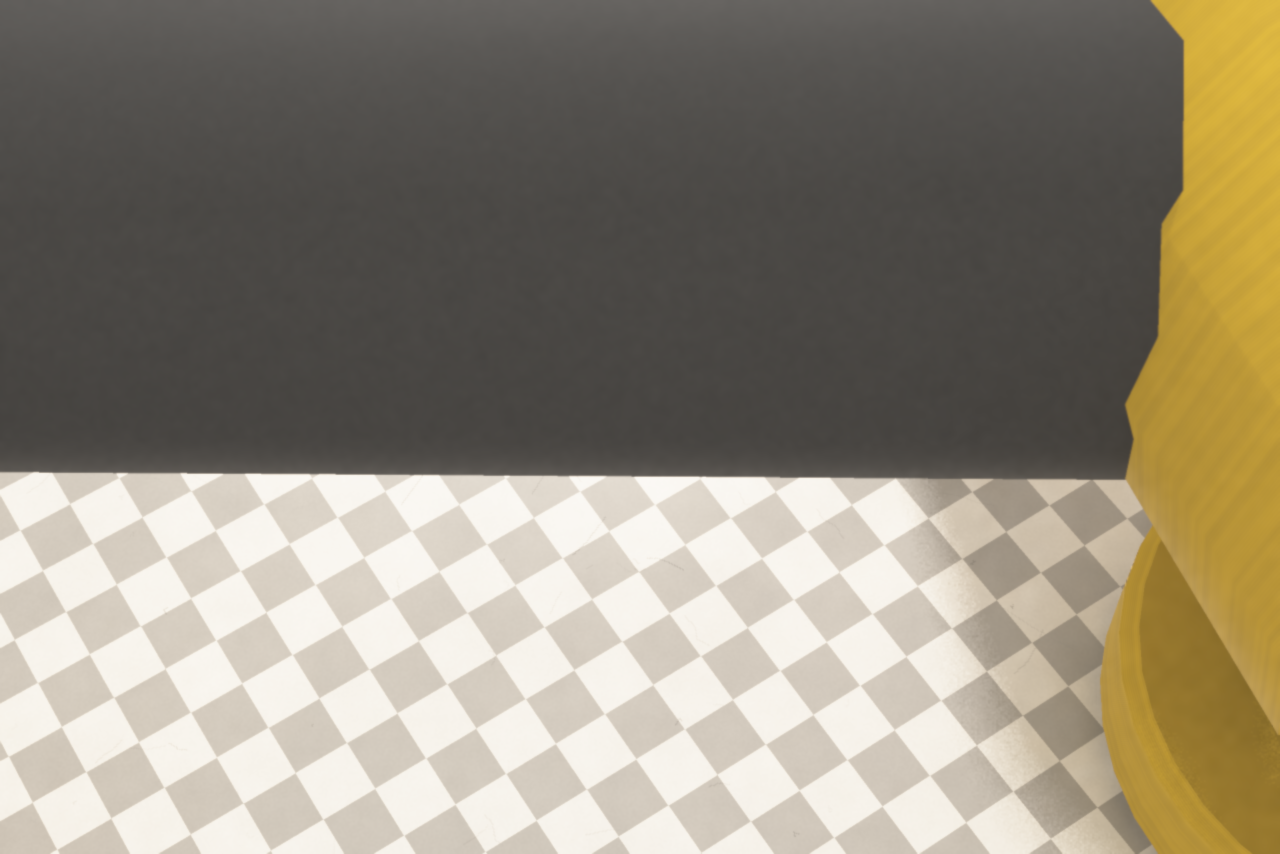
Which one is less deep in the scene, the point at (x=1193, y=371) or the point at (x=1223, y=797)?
The point at (x=1193, y=371)

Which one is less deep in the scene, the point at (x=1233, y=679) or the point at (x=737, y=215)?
The point at (x=737, y=215)

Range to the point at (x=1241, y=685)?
48.2 cm

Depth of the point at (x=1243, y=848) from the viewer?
46.2 cm

